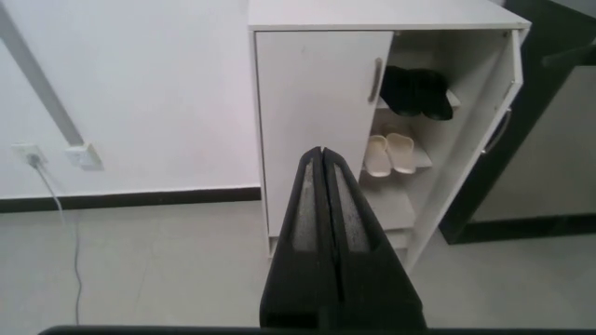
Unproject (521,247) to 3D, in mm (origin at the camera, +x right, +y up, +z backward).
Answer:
(777, -266, -1052)

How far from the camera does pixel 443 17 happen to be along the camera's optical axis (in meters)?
0.513

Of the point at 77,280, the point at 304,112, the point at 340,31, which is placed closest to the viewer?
the point at 340,31

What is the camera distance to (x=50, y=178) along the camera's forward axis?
98.0 cm

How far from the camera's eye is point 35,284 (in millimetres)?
904

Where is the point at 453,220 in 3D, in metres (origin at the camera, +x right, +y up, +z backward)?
(0.510, -0.159, -0.996)

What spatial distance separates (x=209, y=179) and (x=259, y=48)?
2.151ft

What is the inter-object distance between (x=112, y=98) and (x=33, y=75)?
168 millimetres

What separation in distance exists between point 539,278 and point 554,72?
0.704 m

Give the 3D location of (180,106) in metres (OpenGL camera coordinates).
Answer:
(-0.322, 0.179, -0.842)

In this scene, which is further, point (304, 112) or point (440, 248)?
point (440, 248)

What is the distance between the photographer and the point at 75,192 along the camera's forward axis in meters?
1.030

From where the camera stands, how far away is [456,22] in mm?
496

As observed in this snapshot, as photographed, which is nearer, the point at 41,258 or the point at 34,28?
the point at 34,28

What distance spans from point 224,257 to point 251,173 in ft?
0.942

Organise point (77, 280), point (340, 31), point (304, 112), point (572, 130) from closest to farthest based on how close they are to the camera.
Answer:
1. point (340, 31)
2. point (304, 112)
3. point (572, 130)
4. point (77, 280)

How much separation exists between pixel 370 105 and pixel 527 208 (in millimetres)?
710

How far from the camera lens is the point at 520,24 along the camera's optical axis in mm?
511

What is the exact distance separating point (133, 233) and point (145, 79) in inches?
21.05

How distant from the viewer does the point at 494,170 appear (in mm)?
800

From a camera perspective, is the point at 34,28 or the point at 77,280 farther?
the point at 77,280

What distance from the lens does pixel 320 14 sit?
1.620 ft

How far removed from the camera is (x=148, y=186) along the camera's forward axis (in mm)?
1046
